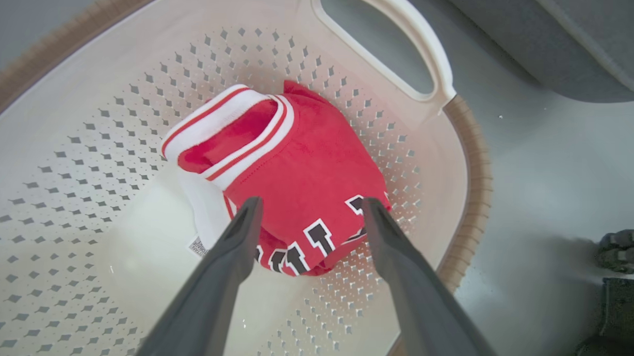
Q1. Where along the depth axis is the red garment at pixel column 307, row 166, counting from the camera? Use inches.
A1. Around 6.8 in.

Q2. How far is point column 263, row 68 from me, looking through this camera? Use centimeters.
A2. 21.5 cm from the camera.

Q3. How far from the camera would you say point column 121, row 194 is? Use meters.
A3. It's 0.229 m away.

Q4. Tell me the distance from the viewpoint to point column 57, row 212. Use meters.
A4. 0.180 m.

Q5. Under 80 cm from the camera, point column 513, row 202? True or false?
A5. true

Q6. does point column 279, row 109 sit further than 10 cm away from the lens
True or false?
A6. true

